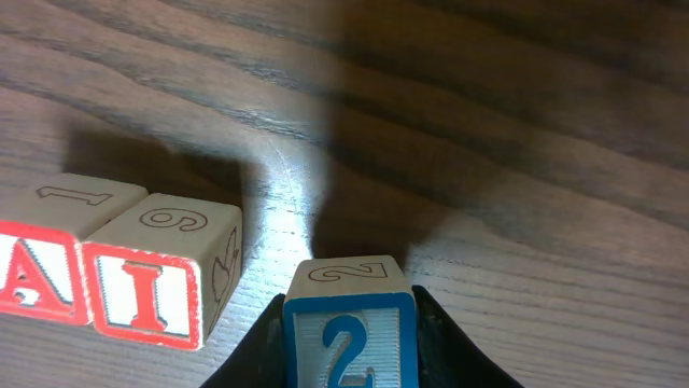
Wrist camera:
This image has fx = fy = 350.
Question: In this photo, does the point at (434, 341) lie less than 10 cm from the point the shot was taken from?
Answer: Yes.

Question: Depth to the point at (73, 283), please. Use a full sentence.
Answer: The z-distance from the camera to the point at (73, 283) is 8.7 cm.

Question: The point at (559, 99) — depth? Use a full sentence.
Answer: Relative to the camera, the point at (559, 99) sits at a depth of 9.0 cm.

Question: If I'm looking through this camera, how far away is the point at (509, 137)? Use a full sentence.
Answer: The z-distance from the camera to the point at (509, 137) is 9.5 cm.

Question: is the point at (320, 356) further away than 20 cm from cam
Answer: No.

